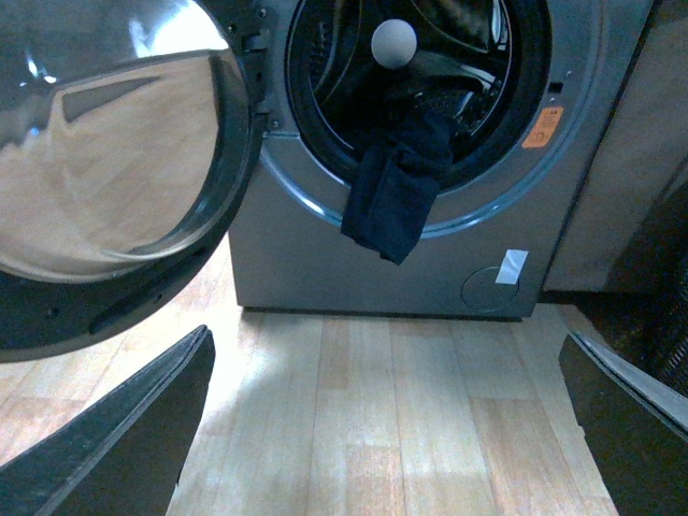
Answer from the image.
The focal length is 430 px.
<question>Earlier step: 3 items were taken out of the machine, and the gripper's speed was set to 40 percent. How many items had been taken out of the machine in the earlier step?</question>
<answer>3 items</answer>
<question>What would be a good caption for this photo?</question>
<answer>Dark fabric spills from an open washing machine above a light floor.</answer>
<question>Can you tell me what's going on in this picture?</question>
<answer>A front-loading washing machine stands with its round door open and a dark cloth hanging out of the drum, with two dark gripper fingers in the foreground.</answer>
<question>So which is further, the spot at pixel 448,467 or the spot at pixel 432,232?</question>
<answer>spot at pixel 432,232</answer>
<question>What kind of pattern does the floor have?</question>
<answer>Wood-grain planks</answer>
